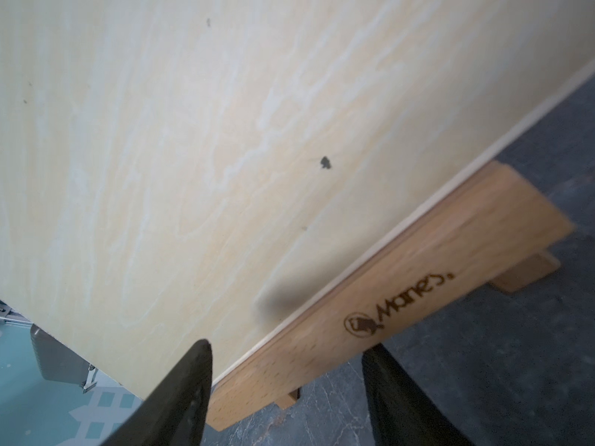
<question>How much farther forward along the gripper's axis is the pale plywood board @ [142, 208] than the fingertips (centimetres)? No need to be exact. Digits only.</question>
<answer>4</answer>
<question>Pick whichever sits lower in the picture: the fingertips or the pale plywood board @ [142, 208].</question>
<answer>The fingertips</answer>
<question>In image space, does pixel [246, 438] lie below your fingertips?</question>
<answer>Yes</answer>
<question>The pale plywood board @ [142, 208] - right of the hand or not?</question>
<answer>No</answer>
